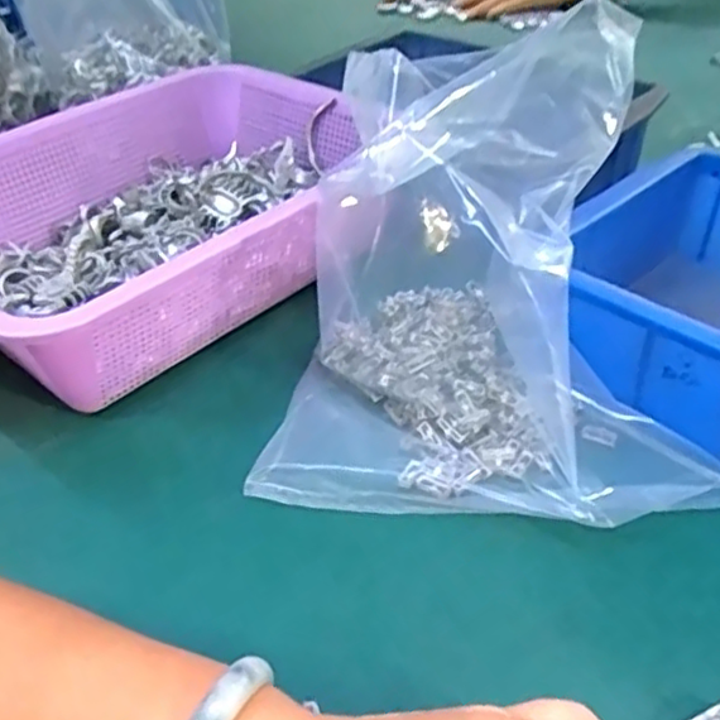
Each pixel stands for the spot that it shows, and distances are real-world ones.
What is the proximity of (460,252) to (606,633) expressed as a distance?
0.222 m

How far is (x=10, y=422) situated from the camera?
1.314 ft

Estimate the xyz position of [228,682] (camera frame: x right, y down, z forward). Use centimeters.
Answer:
(-3.8, 9.2, 21.6)

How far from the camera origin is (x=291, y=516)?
34.4 centimetres

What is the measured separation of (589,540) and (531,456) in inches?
1.98

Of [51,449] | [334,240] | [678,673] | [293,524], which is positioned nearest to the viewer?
[678,673]

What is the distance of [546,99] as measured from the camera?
331mm

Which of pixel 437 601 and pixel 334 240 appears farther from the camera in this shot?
pixel 334 240

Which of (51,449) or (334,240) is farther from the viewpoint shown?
(334,240)

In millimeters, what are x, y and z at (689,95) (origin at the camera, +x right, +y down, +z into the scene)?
(290, -233, 717)

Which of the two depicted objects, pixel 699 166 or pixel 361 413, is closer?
pixel 361 413

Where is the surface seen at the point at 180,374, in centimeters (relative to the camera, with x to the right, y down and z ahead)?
(-10.0, 0.8, 42.7)

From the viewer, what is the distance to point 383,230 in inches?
17.49

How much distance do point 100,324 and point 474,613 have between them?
0.202 metres

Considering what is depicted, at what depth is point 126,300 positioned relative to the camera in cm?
34.6

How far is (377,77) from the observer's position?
0.388 m

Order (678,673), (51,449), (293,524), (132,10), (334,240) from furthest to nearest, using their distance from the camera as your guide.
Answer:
(132,10), (334,240), (51,449), (293,524), (678,673)

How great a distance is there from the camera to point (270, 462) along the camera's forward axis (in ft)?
1.171

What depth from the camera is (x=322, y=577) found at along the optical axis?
0.321m

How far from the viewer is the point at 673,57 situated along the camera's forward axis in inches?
30.80

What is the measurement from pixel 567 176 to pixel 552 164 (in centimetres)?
1.2

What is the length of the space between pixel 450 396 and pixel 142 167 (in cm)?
31.2

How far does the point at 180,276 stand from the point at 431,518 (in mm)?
163
